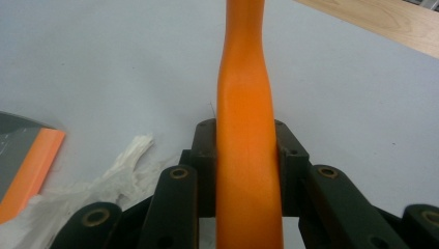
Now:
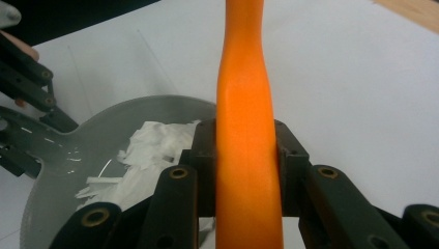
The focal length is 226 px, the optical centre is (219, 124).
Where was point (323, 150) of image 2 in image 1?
[129, 129]
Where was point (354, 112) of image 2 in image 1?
[166, 79]
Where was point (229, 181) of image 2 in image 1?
moved
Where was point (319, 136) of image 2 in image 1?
[126, 114]
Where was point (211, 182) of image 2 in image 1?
on the gripper
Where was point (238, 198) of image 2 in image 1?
moved
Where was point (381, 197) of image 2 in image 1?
hidden
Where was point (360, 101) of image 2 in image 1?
[174, 66]
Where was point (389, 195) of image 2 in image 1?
hidden
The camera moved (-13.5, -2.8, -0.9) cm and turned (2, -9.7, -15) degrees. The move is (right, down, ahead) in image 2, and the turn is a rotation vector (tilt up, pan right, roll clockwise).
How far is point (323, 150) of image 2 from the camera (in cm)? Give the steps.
In image 1: (129, 129)
Lens distortion: small
Corrected for the turn = (129, 129) rotated by (-2, 9.7, 15) degrees = (171, 119)
Disparity in x = 171 - 323 = -152 px
Pixels from centre = 171 - 219 = -48 px
Depth = (focal length * move right - pixels from centre * move ahead) / disparity = (226 * (-13.5) - (-48) * (-0.9)) / (-152) = (-3051 - 43.2) / (-152) = -3094.2 / (-152) = 20.4 cm
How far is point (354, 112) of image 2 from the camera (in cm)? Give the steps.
In image 1: (166, 79)
Lens distortion: small
Corrected for the turn = (166, 79) rotated by (-2, 9.7, 15) degrees = (217, 81)
Disparity in x = 217 - 354 = -137 px
Pixels from centre = 217 - 219 = -2 px
Depth = (focal length * move right - pixels from centre * move ahead) / disparity = (226 * (-13.5) - (-2) * (-0.9)) / (-137) = (-3051 - 1.8) / (-137) = -3052.8 / (-137) = 22.3 cm
